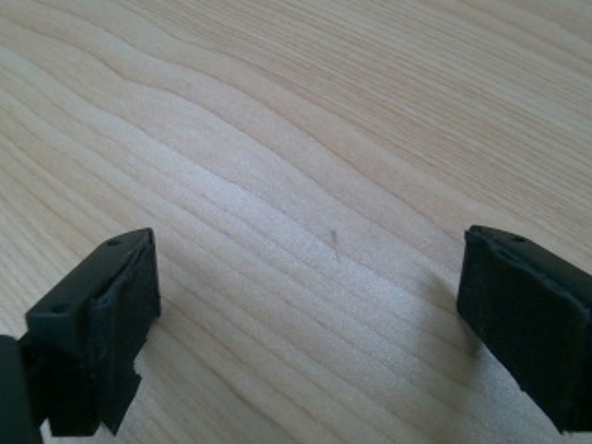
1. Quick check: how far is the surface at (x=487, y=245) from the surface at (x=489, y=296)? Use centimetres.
1.0 cm
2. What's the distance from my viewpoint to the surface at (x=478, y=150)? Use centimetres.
13.1 cm
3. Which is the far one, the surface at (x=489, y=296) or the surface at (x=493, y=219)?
the surface at (x=493, y=219)
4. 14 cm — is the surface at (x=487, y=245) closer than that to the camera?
yes
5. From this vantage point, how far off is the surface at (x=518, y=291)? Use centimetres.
7.4 cm
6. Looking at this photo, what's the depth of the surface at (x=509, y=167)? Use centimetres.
12.8 cm
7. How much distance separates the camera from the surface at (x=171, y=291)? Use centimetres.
10.3 cm
